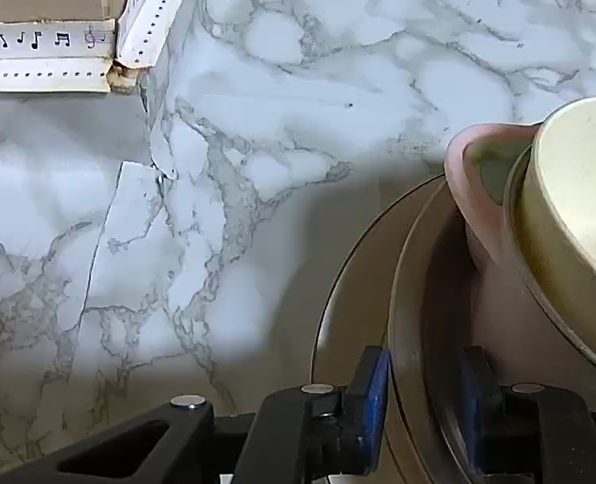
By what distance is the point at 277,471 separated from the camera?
0.08 meters

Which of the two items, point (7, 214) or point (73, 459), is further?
point (7, 214)

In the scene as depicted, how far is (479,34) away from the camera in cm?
34.6

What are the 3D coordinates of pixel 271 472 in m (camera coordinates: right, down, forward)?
(-0.005, 0.031, 0.077)

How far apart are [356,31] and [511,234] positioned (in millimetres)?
247

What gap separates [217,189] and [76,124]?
0.07 m

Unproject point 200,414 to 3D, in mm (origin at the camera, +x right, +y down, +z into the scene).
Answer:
(-17, 29, 96)

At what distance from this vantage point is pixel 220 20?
1.114ft

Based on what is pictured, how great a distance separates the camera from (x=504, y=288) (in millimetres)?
131

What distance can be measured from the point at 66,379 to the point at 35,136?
116 mm

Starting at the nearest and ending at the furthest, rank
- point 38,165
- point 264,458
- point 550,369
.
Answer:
point 264,458
point 550,369
point 38,165

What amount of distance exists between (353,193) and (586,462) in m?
0.21

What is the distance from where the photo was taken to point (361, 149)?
291 mm

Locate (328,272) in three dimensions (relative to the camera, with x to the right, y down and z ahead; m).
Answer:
(0.013, 0.013, 0.255)

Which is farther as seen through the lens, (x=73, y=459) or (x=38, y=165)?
(x=38, y=165)

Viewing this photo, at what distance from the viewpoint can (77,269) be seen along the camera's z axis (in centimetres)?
25.1

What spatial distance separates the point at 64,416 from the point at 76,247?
0.251ft

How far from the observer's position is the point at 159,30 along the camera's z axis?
0.822 feet

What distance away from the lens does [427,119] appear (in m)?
0.30

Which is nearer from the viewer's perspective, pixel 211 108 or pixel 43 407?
pixel 43 407

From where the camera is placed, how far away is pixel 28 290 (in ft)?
0.80

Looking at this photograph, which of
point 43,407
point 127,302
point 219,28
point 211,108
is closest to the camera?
point 43,407

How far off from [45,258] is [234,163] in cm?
10.1
